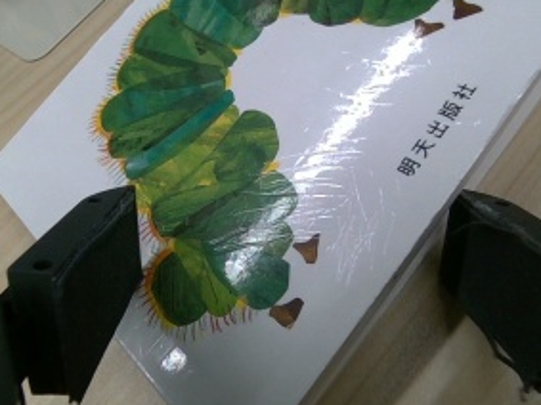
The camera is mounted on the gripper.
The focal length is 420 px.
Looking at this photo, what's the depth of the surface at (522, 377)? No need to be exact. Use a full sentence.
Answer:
The estimated depth of the surface at (522, 377) from the camera is 7 centimeters.
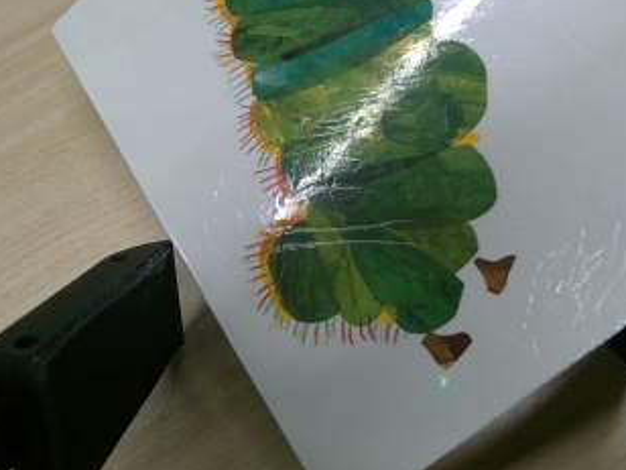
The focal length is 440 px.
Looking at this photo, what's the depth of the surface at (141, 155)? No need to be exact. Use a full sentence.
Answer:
The estimated depth of the surface at (141, 155) from the camera is 9 centimeters.
